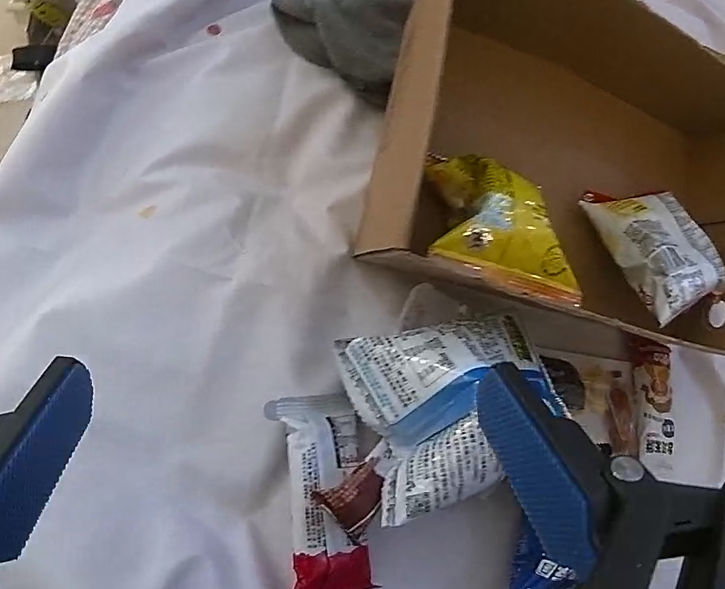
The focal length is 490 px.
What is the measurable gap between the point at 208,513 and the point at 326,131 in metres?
0.237

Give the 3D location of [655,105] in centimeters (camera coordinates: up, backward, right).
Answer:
(13.6, -31.7, 23.9)

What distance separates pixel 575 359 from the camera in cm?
30.0

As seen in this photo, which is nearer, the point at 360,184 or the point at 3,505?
the point at 3,505

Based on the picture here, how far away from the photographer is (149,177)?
261 mm

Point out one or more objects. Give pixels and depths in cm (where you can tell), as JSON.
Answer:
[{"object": "red-ended bar", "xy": [327, 514], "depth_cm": 20.8}, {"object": "yellow bag", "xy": [502, 228], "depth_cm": 23.4}, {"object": "white bag", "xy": [661, 252], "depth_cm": 26.9}, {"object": "cardboard box", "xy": [406, 133]}, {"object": "white-and-blue bag", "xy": [422, 371], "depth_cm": 21.3}, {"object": "grey cloth", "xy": [358, 21], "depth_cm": 31.0}]

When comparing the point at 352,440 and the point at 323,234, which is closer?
the point at 352,440

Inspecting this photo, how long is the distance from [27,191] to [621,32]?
0.380 metres

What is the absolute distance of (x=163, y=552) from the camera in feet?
0.596

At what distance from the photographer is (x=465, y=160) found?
0.897 feet

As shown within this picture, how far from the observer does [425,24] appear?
22.7 centimetres

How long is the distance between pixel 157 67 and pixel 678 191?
416mm

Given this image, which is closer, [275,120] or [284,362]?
[284,362]

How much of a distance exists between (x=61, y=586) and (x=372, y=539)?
147mm

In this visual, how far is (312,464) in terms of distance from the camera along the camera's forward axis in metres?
0.215

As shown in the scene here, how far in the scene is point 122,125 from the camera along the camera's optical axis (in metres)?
0.266

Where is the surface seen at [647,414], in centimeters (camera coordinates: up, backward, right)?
(-8.7, -29.0, 19.8)

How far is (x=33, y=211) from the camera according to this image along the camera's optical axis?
23.3cm
